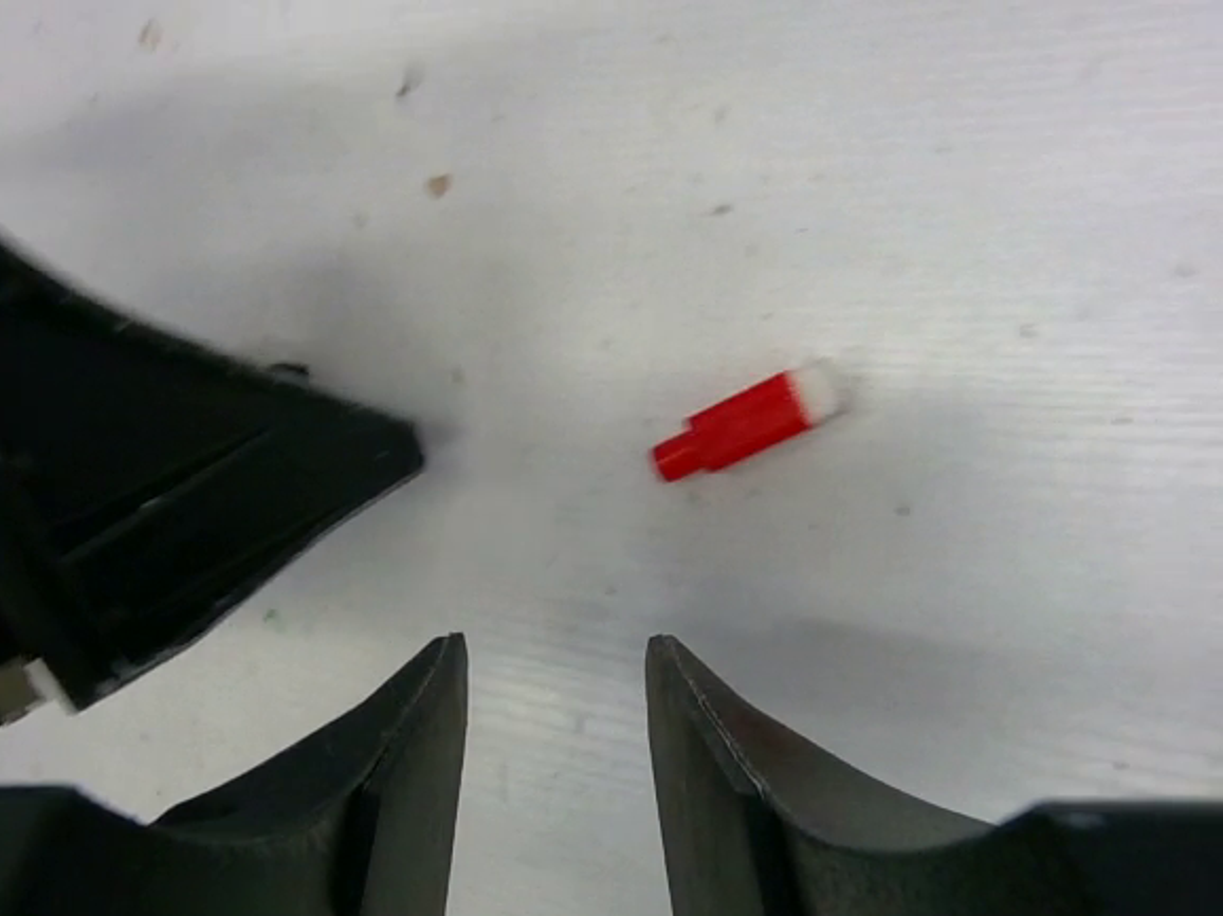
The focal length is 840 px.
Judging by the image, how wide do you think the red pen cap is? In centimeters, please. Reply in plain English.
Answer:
Maybe 1.3 cm.
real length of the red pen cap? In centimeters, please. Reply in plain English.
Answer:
Roughly 4.5 cm.
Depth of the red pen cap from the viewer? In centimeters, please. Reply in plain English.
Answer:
17.1 cm or so.
